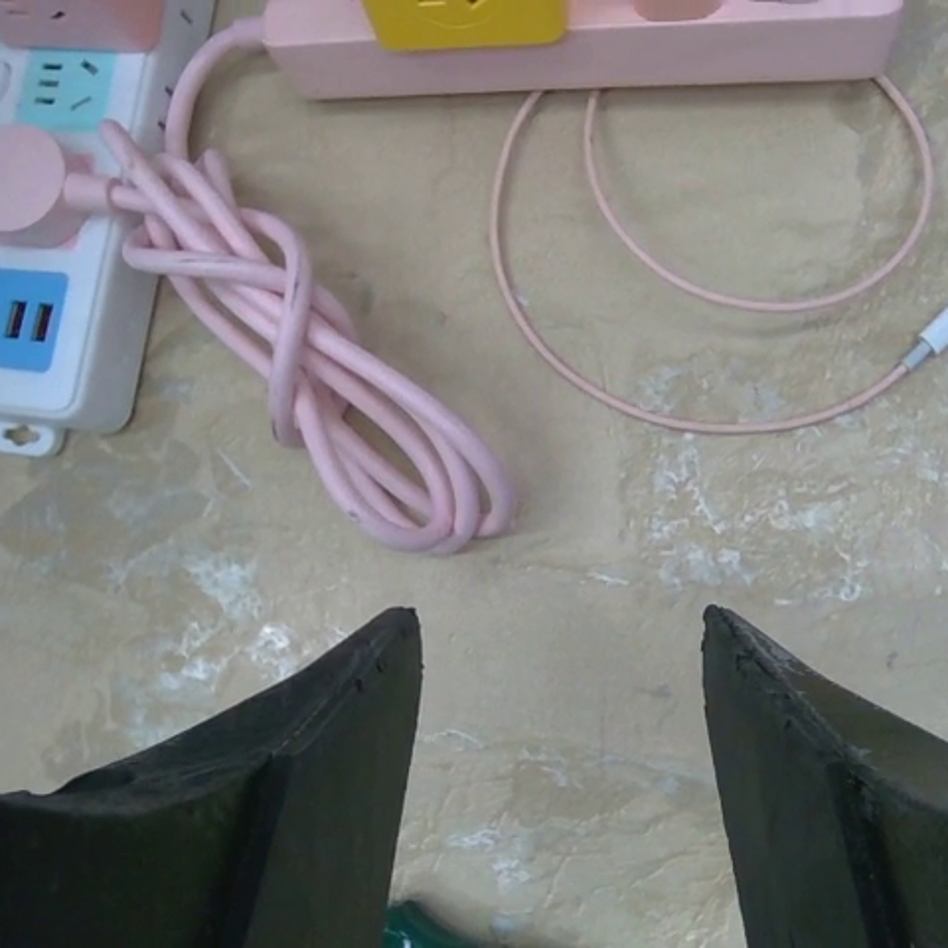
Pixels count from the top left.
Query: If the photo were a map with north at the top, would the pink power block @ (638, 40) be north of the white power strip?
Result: yes
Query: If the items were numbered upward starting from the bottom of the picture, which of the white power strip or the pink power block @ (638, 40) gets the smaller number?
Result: the white power strip
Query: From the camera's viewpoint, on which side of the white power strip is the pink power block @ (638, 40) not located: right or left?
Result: left
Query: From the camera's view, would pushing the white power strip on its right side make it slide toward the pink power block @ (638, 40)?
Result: no
